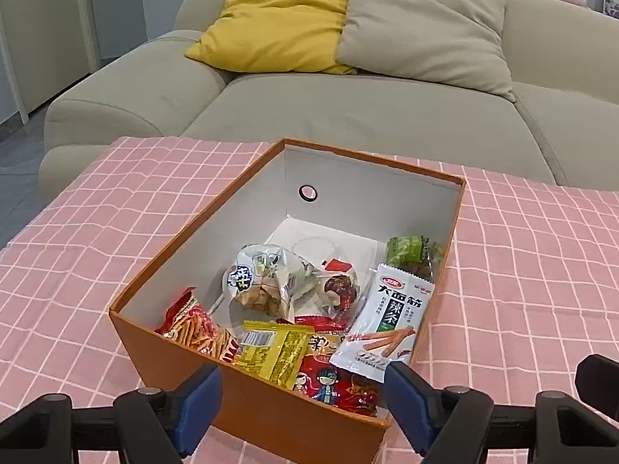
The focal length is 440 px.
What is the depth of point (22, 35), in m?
1.781
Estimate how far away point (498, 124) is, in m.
0.801
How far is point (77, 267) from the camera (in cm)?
48.7
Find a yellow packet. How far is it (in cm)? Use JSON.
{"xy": [274, 351], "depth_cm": 35.7}
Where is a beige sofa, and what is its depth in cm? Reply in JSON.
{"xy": [359, 113], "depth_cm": 80.2}
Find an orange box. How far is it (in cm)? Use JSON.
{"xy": [301, 421], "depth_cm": 26.8}
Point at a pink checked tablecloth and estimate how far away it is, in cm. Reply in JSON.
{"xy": [562, 252], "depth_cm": 50.6}
